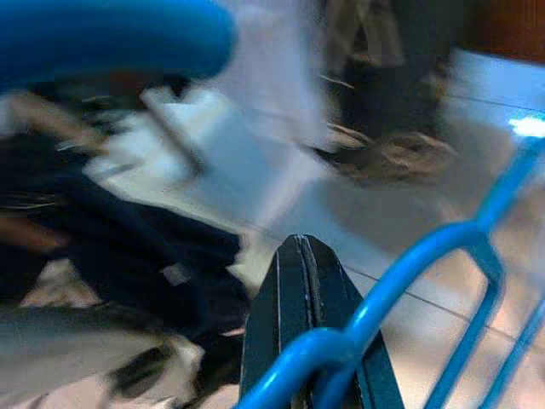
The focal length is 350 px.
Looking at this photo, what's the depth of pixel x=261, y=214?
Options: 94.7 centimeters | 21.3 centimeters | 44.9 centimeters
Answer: 94.7 centimeters
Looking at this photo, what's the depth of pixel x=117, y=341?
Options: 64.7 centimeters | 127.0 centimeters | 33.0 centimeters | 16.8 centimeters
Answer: 33.0 centimeters
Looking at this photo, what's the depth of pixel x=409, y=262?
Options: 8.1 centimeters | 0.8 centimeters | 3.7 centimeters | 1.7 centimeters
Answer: 8.1 centimeters
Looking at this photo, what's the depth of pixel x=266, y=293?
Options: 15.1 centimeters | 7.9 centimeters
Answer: 7.9 centimeters
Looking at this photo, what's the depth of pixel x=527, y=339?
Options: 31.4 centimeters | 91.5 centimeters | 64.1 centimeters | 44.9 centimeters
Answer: 64.1 centimeters
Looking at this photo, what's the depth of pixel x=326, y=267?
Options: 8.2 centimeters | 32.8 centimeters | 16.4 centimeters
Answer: 8.2 centimeters
